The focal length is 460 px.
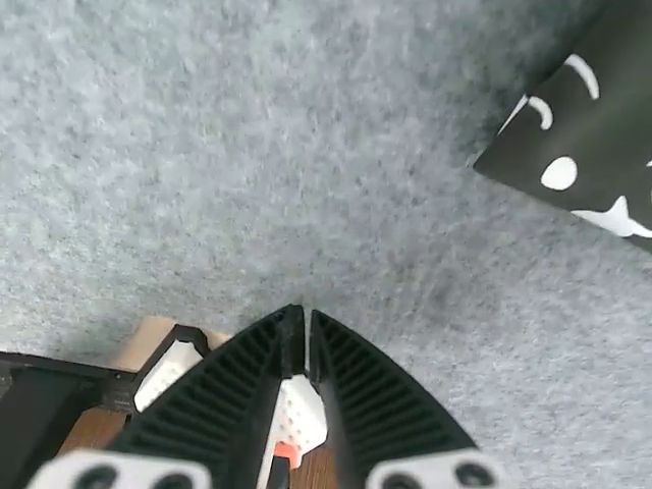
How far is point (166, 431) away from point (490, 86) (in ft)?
0.433

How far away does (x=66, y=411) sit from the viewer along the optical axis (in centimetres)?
27.0

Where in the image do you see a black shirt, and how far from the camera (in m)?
(591, 132), 0.134 m

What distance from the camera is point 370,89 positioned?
0.152 meters

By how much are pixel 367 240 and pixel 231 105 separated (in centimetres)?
7.4

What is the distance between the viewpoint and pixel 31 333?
25.9cm

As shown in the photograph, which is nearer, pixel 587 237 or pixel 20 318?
pixel 587 237

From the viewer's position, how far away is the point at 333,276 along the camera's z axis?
0.666ft

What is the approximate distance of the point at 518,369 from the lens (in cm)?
22.4

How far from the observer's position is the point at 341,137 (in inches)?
6.43

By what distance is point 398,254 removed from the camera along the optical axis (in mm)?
192

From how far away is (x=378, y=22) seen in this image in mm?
140

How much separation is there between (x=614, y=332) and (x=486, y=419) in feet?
0.270

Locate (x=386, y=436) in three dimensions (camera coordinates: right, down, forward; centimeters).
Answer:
(0.9, 3.6, 8.6)

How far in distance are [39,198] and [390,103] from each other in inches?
6.11

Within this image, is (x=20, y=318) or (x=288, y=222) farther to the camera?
(x=20, y=318)

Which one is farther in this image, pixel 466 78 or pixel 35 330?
pixel 35 330

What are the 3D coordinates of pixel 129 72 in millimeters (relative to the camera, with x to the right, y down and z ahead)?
(-71, -60, 159)
